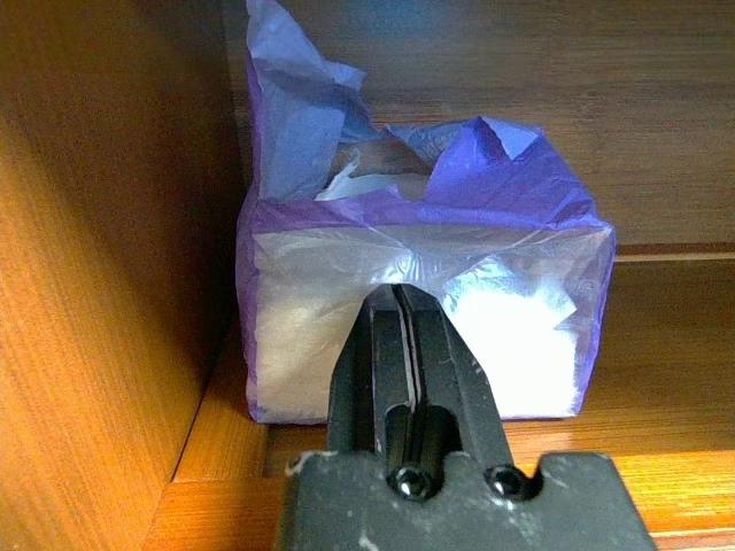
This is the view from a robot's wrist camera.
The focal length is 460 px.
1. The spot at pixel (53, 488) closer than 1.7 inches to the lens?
nope
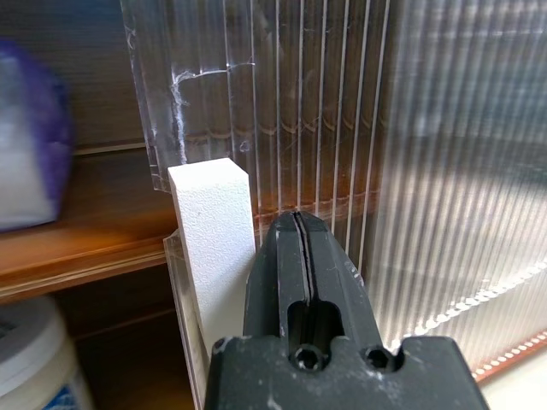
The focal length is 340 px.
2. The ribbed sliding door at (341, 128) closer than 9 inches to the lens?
yep
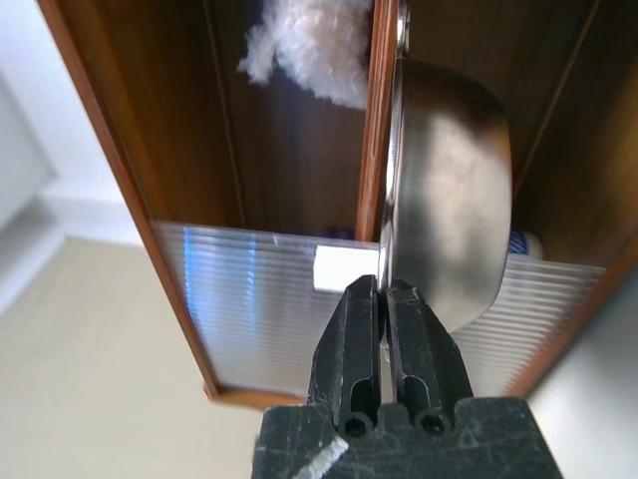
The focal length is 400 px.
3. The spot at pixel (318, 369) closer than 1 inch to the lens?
nope
